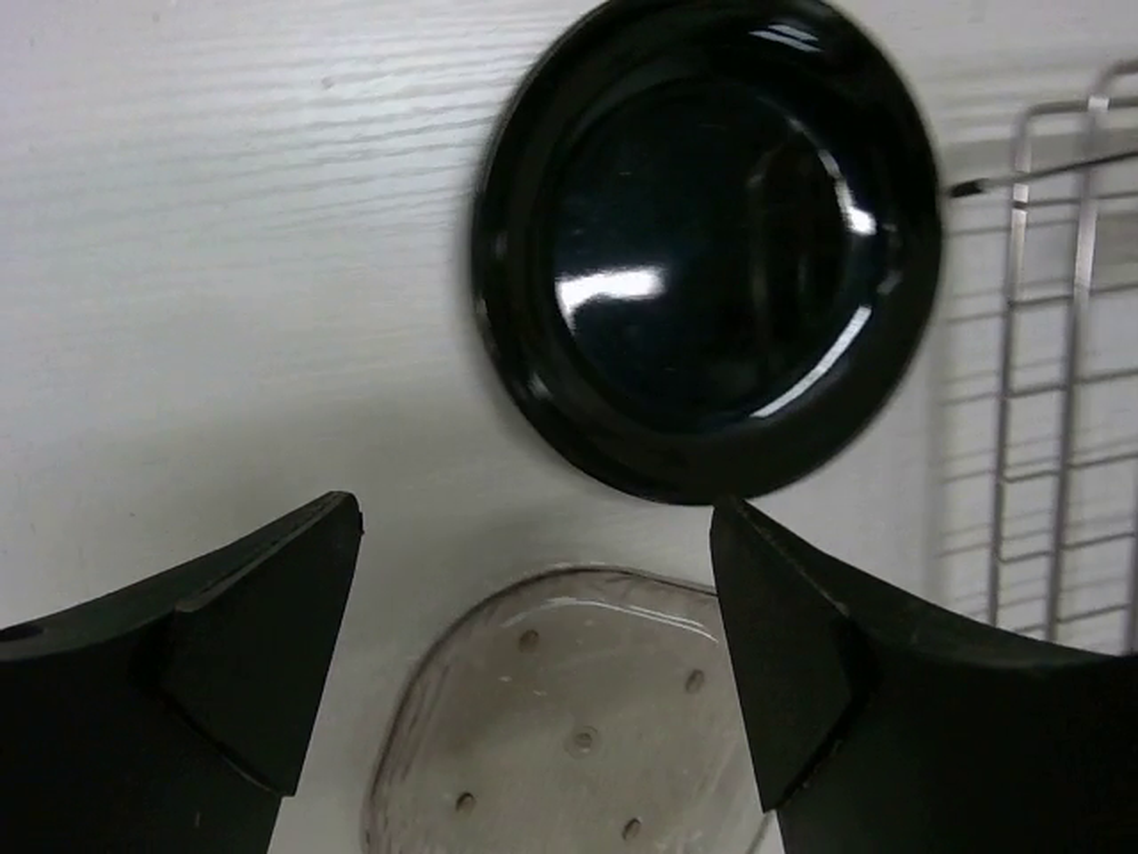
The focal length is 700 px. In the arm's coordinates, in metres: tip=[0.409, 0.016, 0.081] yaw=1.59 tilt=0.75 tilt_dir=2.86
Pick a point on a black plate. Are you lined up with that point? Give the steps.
Black plate: at (705, 253)
Where the gripper would land if lowered straight down: (481, 451)
Offset right in the picture ≈ 0.068 m
Offset up in the picture ≈ 0.059 m
Picture right, in the arm's axes = (cos(yaw), sin(yaw)) = (cos(1.59), sin(1.59)) = (-0.019, 1.000)
Picture up, in the arm's axes = (-sin(yaw), cos(yaw)) = (-1.000, -0.019)
Move = offset right × picture right + offset up × picture up = 0.068 × (-0.019, 1.000) + 0.059 × (-1.000, -0.019) = (-0.060, 0.067) m
Goal = tip + move = (0.409, 0.016) + (-0.060, 0.067) = (0.349, 0.083) m
Distance to move = √((-0.060)² + 0.067²) = 0.090 m
Lined up (within 0.02 m)? 0.090 ≥ 0.02, so no
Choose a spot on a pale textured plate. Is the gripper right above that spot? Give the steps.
Pale textured plate: at (571, 721)
Where the gripper would land if lowered straight down: (481, 451)
Offset right in the picture ≈ 0.029 m
Offset up in the picture ≈ -0.097 m
Picture right, in the arm's axes = (cos(yaw), sin(yaw)) = (cos(1.59), sin(1.59)) = (-0.019, 1.000)
Picture up, in the arm's axes = (-sin(yaw), cos(yaw)) = (-1.000, -0.019)
Move = offset right × picture right + offset up × picture up = 0.029 × (-0.019, 1.000) + (-0.097) × (-1.000, -0.019) = (0.096, 0.031) m
Goal = tip + move = (0.409, 0.016) + (0.096, 0.031) = (0.505, 0.047) m
Distance to move = √(0.096² + 0.031²) = 0.101 m
Lined up (within 0.02 m)? 0.101 ≥ 0.02, so no
